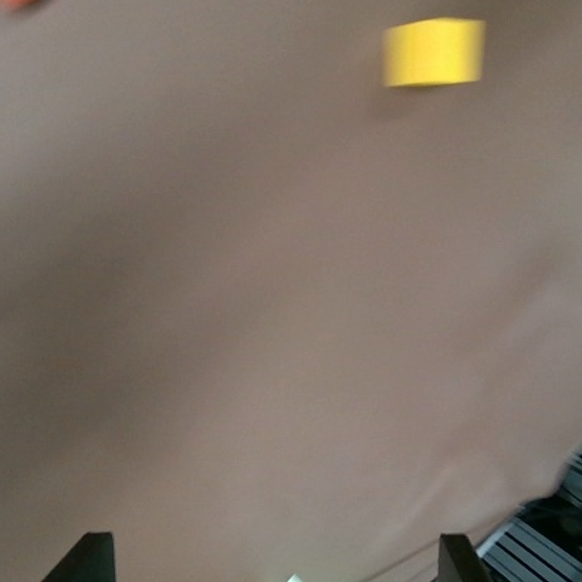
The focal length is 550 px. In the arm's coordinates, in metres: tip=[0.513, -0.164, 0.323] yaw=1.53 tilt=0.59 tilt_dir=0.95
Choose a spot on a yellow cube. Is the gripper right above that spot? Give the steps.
Yellow cube: pixel (430, 53)
Going straight down, the gripper lands at: (93, 280)
Gap right in the picture ≈ 0.298 m
Gap up in the picture ≈ 0.163 m
Picture right, in the arm's axes = (cos(yaw), sin(yaw)) = (cos(1.53), sin(1.53)) = (0.041, 0.999)
Picture up, in the arm's axes = (-sin(yaw), cos(yaw)) = (-0.999, 0.041)
Move = gap right × picture right + gap up × picture up = 0.298 × (0.041, 0.999) + 0.163 × (-0.999, 0.041) = (-0.151, 0.304) m
Target = tip + move = (0.513, -0.164) + (-0.151, 0.304) = (0.362, 0.140) m
Distance to move = √((-0.151)² + 0.304²) = 0.339 m
Lined up (within 0.02 m)? 0.339 ≥ 0.02, so no
